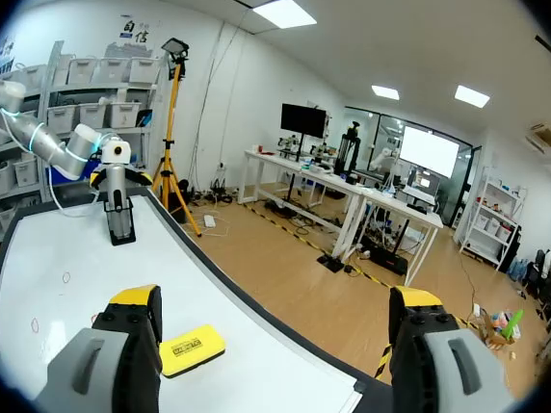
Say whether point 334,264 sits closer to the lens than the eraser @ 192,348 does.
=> no
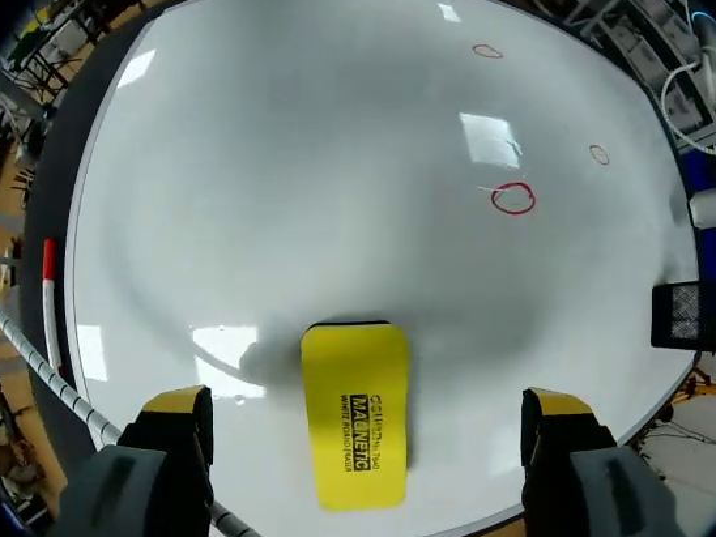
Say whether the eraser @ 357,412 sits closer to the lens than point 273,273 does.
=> yes
